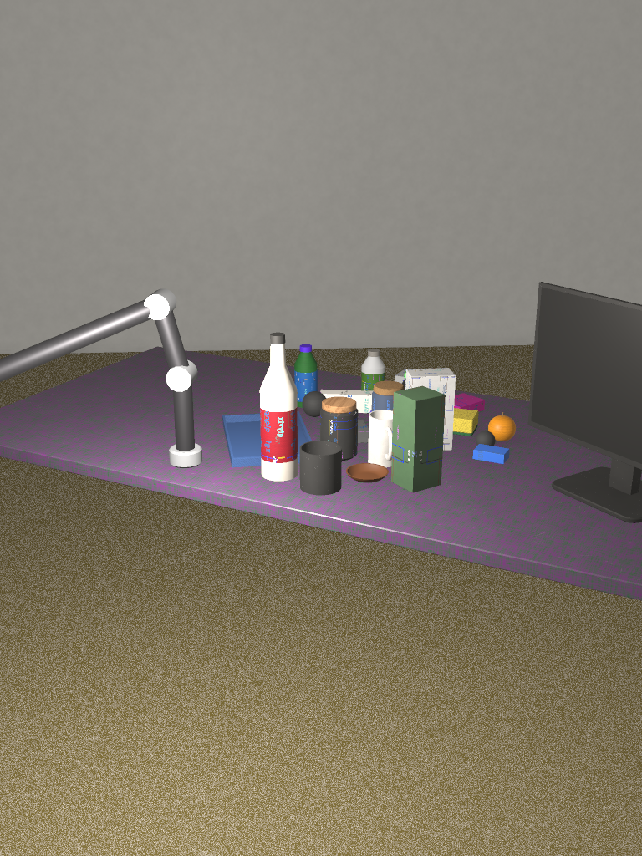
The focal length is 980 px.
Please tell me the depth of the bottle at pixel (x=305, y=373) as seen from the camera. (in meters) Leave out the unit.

2.43

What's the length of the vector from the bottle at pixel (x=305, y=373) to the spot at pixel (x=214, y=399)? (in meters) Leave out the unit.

0.26

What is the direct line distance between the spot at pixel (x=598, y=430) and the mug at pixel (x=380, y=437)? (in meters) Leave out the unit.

0.44

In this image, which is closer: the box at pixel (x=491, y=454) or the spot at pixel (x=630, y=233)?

box at pixel (x=491, y=454)

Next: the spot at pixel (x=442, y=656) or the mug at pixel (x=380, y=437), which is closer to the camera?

mug at pixel (x=380, y=437)

